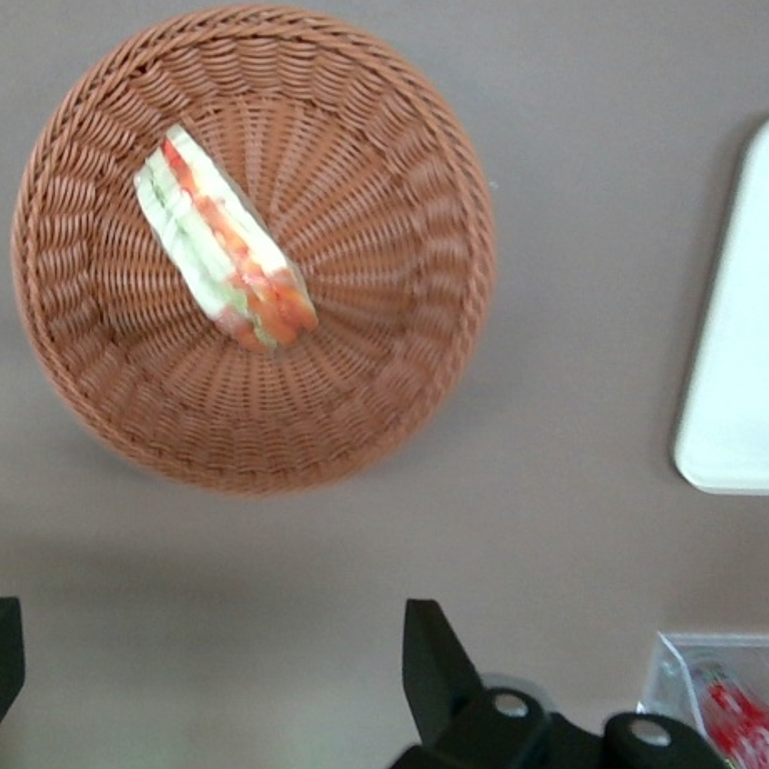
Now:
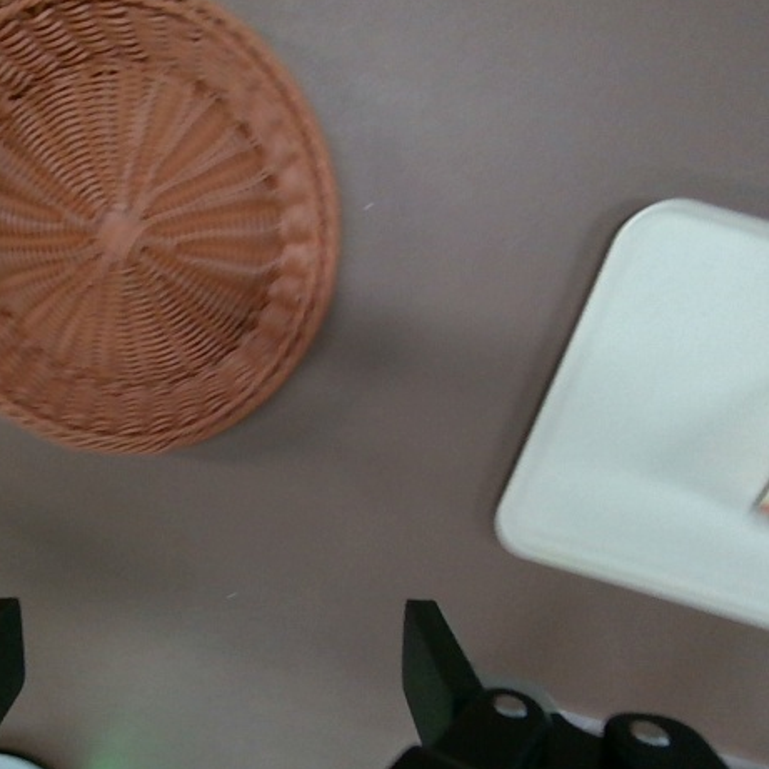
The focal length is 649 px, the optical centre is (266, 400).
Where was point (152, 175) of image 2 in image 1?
[274, 204]
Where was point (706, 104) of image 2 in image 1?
out of view
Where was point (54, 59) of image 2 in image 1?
[156, 112]
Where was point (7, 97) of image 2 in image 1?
[113, 161]
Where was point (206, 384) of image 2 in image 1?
[368, 399]
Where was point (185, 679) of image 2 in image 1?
[384, 703]
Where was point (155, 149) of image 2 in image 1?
[274, 177]
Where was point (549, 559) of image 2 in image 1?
[735, 488]
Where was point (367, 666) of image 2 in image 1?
[567, 642]
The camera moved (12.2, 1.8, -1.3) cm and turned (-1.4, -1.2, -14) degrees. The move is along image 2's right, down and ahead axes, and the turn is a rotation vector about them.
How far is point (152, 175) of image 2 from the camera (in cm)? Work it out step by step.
In image 1: (274, 204)
Lens distortion: small
Corrected for the turn = (274, 204) rotated by (1.4, 1.2, 14) degrees = (337, 196)
Disparity in x = 337 − 152 = 185 px
Pixels from centre = 337 − 266 = 71 px
Depth = (focal length × move right − pixels from centre × move ahead) / disparity = (649 × 12.2 − 71 × (-1.3)) / 185 = (7917.8 − (-92.3)) / 185 = 8010.1 / 185 = 43.3 cm
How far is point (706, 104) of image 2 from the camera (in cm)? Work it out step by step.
In image 1: out of view, so can't triangulate
Estimated depth ≈ 39.2 cm
